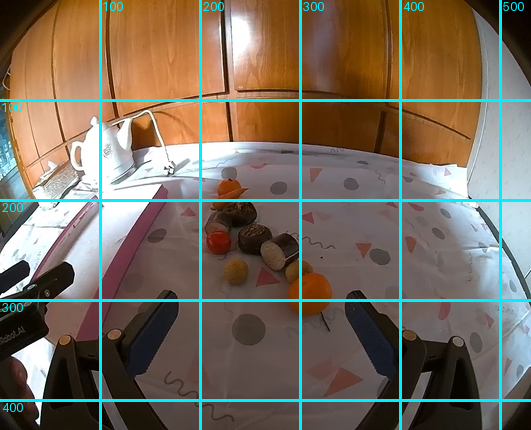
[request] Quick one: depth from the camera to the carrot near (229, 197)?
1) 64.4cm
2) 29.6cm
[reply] 2) 29.6cm
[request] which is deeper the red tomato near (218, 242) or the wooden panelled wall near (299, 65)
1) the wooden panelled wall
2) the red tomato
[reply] 1) the wooden panelled wall
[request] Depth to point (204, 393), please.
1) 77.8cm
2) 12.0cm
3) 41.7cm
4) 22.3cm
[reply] 2) 12.0cm
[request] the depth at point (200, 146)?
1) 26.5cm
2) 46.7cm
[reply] 2) 46.7cm
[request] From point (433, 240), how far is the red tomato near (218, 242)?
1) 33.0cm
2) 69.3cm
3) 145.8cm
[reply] 1) 33.0cm
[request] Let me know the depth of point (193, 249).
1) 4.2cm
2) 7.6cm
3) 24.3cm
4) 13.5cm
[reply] 3) 24.3cm
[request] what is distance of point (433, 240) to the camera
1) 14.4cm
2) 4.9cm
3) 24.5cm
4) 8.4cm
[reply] 3) 24.5cm
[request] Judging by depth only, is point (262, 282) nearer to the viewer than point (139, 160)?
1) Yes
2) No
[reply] 1) Yes
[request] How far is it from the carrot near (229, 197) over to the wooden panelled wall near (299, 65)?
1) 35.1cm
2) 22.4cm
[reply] 1) 35.1cm
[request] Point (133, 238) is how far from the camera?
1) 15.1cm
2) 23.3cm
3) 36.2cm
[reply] 2) 23.3cm
